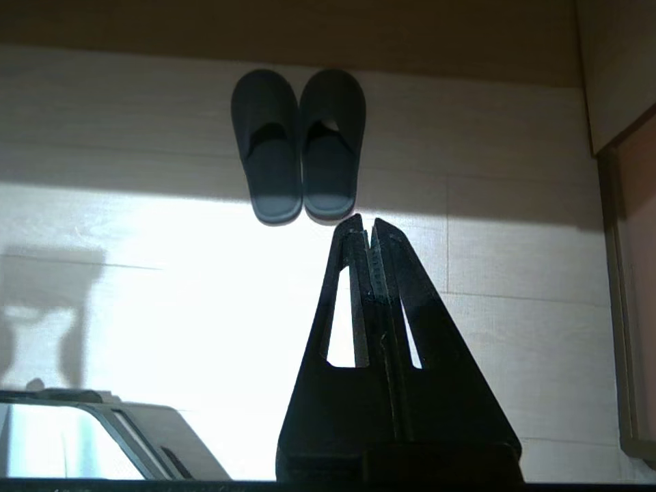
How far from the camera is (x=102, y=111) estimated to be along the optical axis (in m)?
0.75

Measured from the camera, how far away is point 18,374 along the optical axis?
0.62m

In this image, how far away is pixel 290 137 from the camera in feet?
2.30

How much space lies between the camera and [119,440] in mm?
381

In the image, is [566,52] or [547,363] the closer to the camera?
[547,363]

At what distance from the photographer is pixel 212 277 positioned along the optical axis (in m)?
0.67

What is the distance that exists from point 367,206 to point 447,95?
9.95 inches

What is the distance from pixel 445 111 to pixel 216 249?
447 millimetres

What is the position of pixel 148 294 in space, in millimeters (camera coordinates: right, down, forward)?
(-267, 72, 660)

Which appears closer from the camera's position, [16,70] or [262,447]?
[262,447]

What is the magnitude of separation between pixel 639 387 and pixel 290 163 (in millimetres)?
598

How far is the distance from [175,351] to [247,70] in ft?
1.60

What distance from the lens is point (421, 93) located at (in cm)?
76.4

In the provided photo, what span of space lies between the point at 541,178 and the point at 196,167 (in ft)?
1.85

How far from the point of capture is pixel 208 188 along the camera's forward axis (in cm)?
71.2

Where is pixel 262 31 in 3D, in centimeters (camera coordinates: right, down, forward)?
(-11.8, -38.9, 80.1)

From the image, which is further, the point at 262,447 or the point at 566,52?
the point at 566,52

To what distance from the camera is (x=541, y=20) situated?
81.1 centimetres

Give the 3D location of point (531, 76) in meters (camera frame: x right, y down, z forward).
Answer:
(0.361, -0.302, 0.775)

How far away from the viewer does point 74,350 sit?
63.5cm

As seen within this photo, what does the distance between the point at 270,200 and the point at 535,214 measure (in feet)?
1.38
